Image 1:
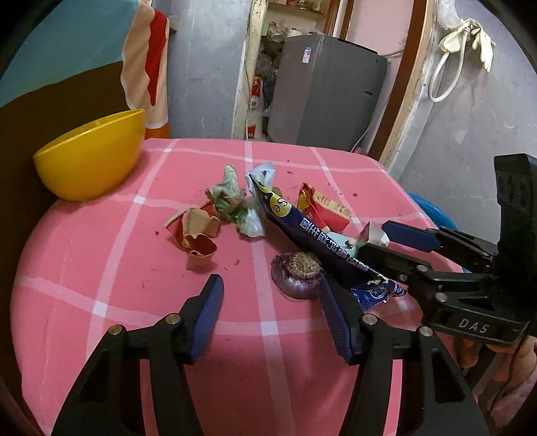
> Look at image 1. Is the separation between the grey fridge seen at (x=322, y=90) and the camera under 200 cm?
yes
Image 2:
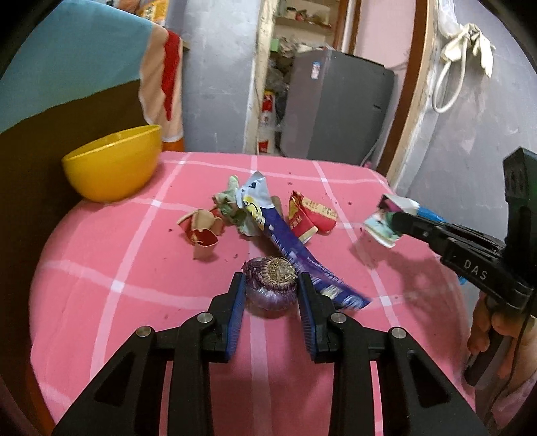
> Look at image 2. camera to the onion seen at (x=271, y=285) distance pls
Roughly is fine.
12 cm
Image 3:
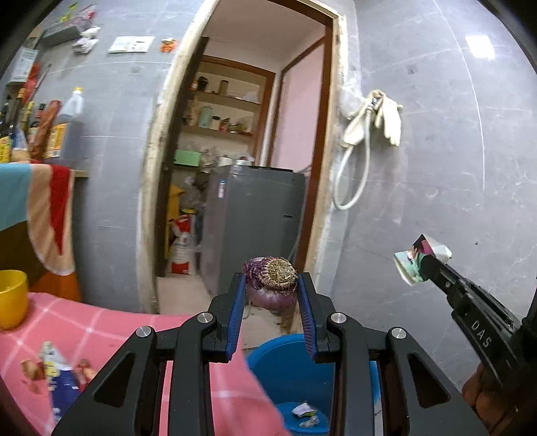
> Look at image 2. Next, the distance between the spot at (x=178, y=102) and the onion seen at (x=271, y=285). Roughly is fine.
50 cm
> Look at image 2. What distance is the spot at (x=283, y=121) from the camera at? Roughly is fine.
142 cm
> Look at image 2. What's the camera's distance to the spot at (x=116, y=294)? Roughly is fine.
11 cm
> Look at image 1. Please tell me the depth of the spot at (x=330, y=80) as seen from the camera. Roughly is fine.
85 cm
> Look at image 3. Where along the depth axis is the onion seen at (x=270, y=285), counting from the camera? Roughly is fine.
12 cm
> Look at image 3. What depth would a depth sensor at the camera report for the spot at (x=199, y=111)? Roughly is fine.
171 cm
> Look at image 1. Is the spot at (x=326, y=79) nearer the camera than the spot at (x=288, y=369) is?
no
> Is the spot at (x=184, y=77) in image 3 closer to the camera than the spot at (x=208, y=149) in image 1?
no
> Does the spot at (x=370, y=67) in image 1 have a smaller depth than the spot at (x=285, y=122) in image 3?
yes
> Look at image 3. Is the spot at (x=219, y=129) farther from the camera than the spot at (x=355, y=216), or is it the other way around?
the spot at (x=219, y=129)
